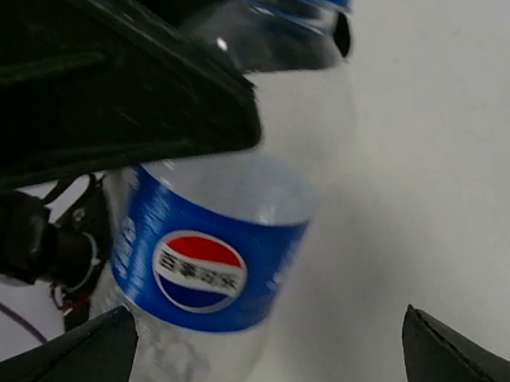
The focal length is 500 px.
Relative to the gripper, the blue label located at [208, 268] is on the left.
